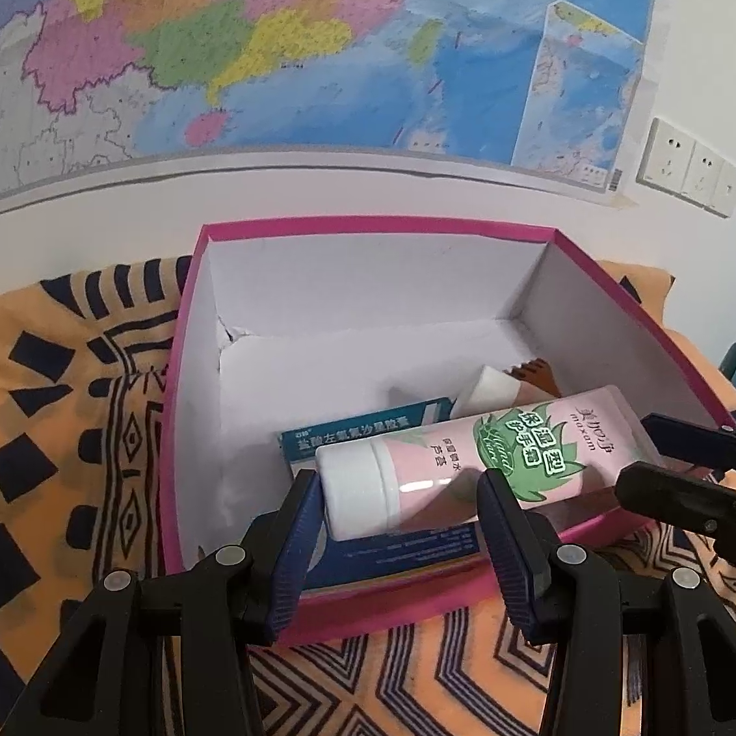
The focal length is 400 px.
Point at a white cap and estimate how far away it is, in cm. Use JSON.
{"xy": [359, 480], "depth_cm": 11.7}
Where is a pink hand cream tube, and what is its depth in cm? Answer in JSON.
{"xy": [409, 480], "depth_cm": 12.1}
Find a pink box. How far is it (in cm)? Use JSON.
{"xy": [308, 319], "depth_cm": 31.8}
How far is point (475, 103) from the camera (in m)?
0.286
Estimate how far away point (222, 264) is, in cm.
25.9
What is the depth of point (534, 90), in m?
0.285
